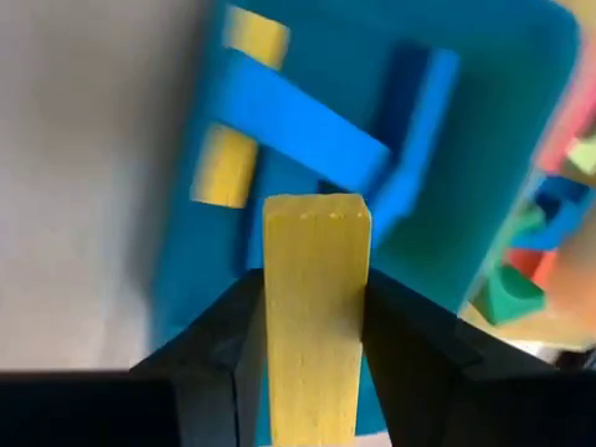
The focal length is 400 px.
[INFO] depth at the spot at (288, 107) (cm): 14.7
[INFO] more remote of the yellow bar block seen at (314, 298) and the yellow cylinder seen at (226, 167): yellow cylinder
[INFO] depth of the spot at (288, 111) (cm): 14.8
